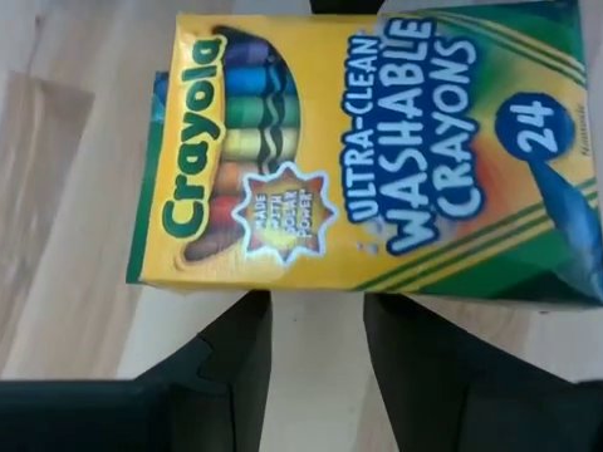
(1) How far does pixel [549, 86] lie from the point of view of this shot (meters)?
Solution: approximately 0.087 m
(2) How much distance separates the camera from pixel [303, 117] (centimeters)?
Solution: approximately 8.9 cm
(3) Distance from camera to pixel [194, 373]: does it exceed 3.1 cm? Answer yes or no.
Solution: yes
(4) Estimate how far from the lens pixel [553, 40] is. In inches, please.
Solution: approximately 3.5 in
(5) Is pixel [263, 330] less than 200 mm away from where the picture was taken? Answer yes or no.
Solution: yes
